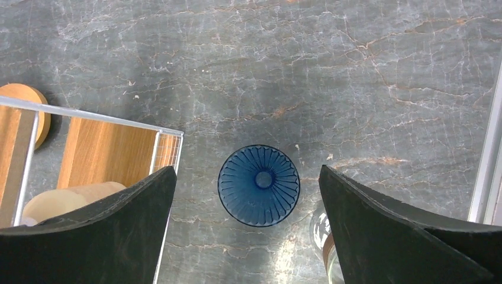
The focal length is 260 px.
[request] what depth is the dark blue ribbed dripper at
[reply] 14.2 inches
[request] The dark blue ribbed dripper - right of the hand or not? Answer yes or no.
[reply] yes
